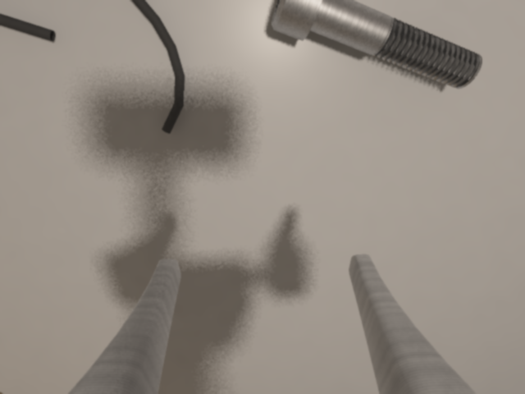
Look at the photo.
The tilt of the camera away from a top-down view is 23 deg.
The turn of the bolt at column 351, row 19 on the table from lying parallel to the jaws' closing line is 20 deg.
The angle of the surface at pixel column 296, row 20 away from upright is 49 deg.
